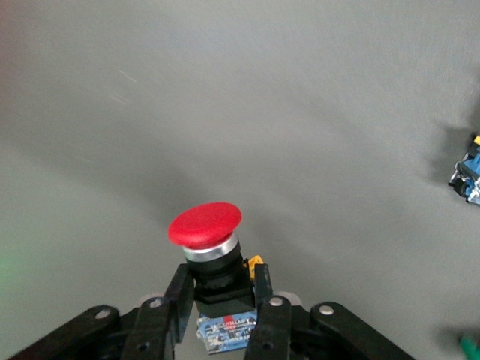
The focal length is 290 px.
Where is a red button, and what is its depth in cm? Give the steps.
Location: (202, 228)
Opposite edges: (169, 238), (240, 214)
Apparent span = sqrt((240 - 169)^2 + (238 - 214)^2) = 75 px
Actual span ≈ 3.6 cm
Distance = focal length * actual span / apparent span = 290 * 3.6 / 75 = 13.9 cm
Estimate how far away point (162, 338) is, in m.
0.089
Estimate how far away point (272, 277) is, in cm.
26.8
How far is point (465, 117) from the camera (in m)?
0.191
